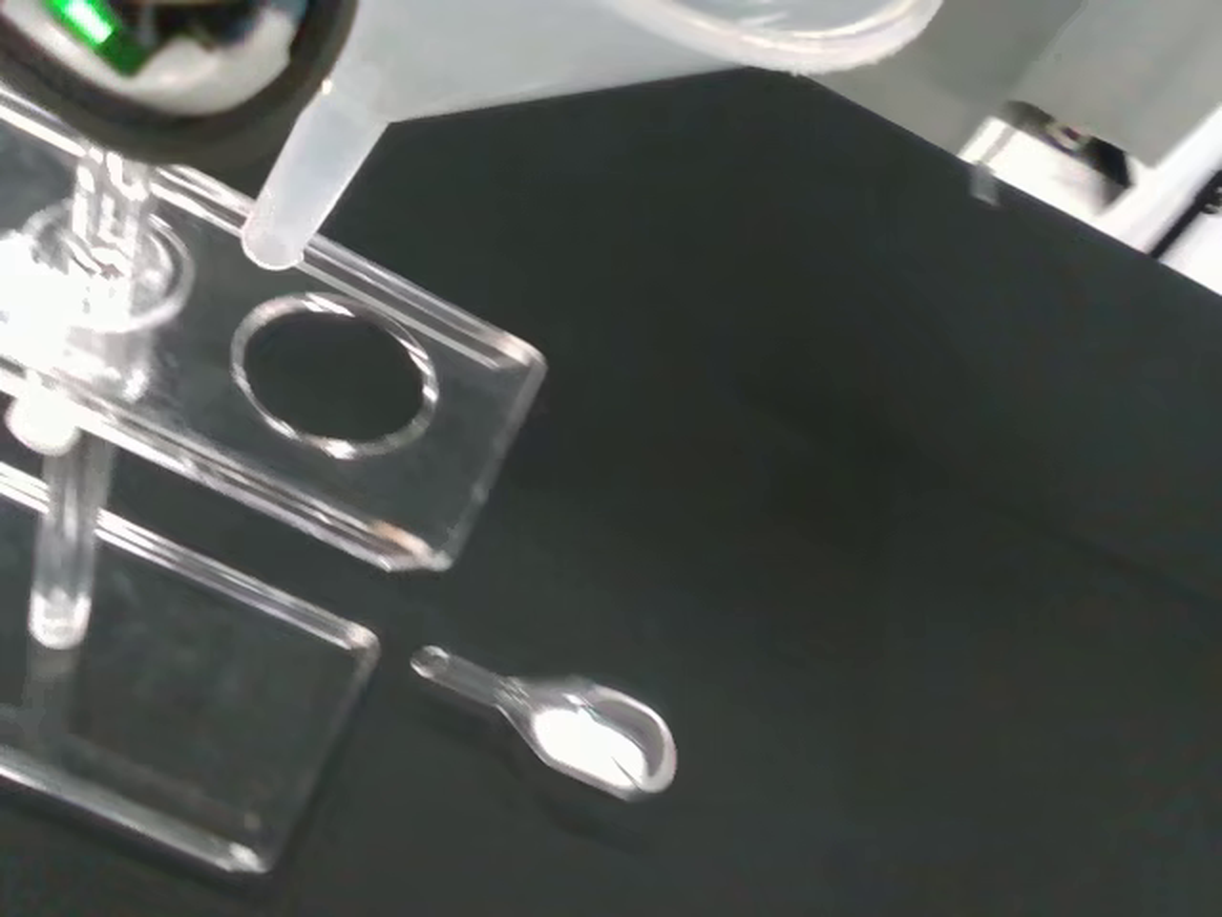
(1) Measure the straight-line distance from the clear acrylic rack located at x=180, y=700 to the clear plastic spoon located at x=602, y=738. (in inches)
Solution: Approximately 6 inches
